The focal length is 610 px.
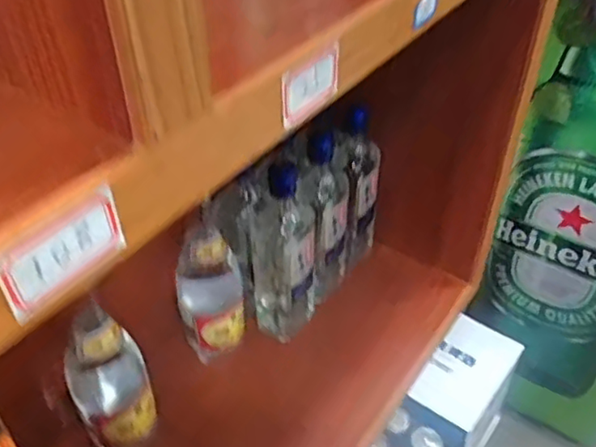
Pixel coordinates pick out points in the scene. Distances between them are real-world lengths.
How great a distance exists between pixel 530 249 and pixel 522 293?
0.147 meters

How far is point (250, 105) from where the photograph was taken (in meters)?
0.235

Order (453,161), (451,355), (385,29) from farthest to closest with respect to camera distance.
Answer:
(451,355) > (453,161) > (385,29)

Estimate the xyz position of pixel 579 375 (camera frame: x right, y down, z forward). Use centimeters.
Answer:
(72.0, 38.8, 155.6)

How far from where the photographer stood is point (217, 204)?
0.676 meters

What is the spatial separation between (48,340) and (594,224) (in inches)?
44.91

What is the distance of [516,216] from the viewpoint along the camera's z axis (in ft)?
4.656

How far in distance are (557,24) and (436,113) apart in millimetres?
487

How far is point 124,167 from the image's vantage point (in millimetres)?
200

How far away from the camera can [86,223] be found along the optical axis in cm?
19.3

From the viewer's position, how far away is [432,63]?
2.354 feet

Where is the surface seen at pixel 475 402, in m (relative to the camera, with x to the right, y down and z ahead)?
(0.334, 0.336, 1.144)

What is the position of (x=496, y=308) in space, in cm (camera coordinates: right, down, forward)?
(52.0, 22.4, 159.2)

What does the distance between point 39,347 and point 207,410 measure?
0.748 feet

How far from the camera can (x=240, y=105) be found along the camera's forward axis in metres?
0.231

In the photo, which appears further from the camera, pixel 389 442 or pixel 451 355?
pixel 451 355

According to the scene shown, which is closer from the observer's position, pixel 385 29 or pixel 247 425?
pixel 385 29

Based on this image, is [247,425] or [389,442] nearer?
[247,425]

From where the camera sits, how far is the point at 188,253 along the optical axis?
643mm

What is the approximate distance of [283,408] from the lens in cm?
78.0

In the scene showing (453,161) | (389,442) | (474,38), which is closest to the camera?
(474,38)

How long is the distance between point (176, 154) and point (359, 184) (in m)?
0.569

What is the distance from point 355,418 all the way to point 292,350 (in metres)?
0.125
